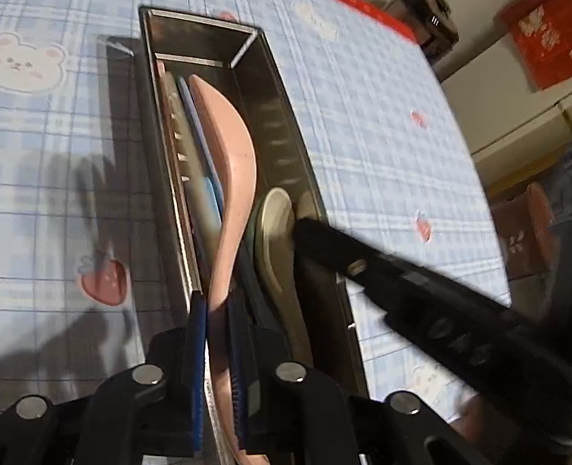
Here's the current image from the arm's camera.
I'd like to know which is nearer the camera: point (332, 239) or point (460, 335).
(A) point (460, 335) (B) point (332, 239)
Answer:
A
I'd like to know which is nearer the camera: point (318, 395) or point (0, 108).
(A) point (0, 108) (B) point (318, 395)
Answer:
B
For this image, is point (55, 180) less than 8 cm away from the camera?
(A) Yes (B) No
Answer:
B
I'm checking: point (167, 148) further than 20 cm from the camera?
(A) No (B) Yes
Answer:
A
